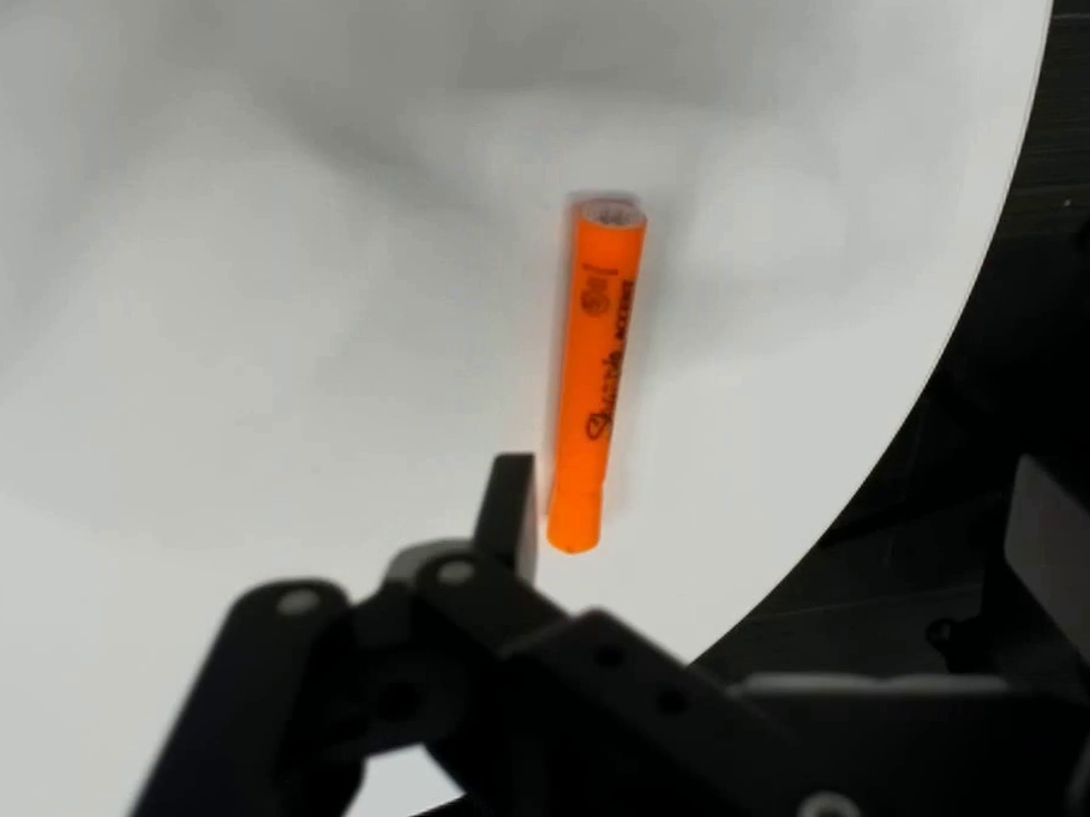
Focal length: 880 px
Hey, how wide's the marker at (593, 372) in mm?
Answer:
Roughly 17 millimeters.
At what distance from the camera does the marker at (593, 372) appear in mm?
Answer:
238 millimeters from the camera.
